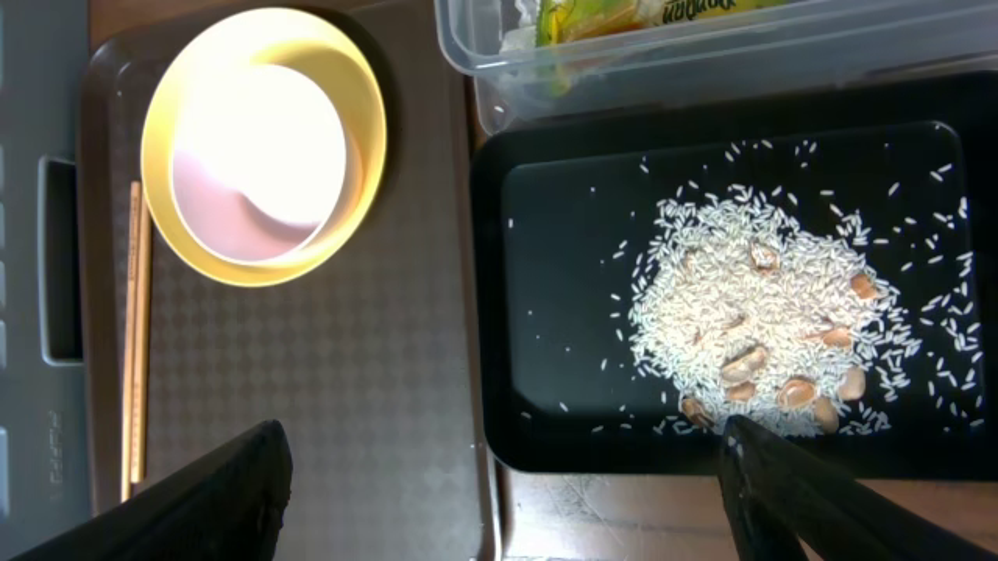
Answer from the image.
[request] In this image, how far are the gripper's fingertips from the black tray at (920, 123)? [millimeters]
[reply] It's 304mm.
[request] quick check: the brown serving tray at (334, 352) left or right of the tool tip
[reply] Pretty sure it's left.
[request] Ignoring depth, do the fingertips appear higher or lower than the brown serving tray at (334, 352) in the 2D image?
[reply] The fingertips are lower in the 2D image.
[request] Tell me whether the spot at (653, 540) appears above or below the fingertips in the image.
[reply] The spot at (653, 540) appears below the fingertips in the image.
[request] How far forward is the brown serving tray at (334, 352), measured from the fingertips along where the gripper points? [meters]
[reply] Approx. 0.214m.
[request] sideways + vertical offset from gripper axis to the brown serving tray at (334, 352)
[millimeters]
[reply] Go 108mm left and 114mm down.
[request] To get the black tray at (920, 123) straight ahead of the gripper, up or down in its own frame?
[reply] You'd move up.
